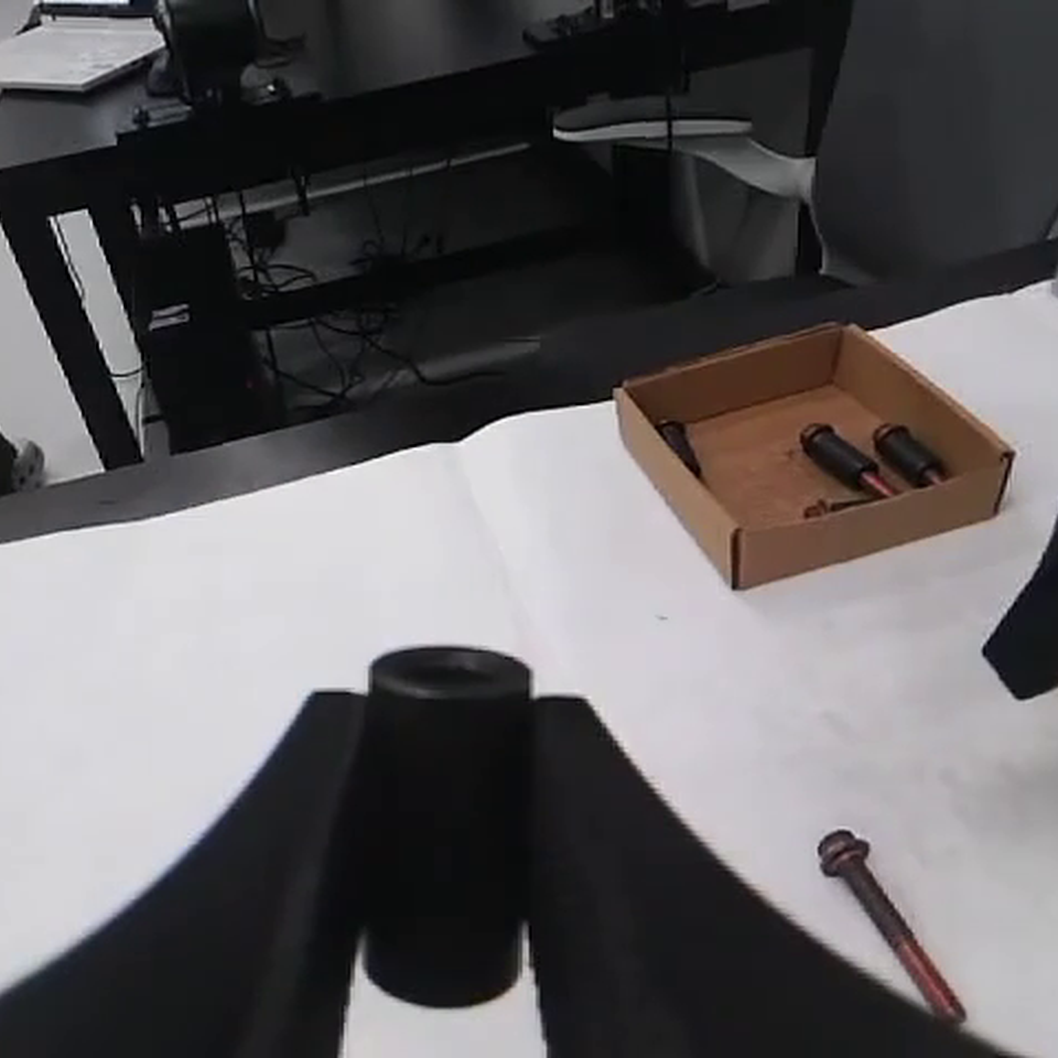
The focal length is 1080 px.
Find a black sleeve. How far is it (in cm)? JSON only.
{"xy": [448, 818], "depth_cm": 10.8}
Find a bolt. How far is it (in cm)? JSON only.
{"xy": [887, 920], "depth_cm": 40.4}
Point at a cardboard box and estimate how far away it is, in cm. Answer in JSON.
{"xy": [752, 459], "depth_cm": 64.1}
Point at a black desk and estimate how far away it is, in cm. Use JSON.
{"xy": [281, 133], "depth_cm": 135.6}
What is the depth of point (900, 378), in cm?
62.9
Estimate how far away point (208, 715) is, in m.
0.542
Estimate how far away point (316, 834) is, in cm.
8.6
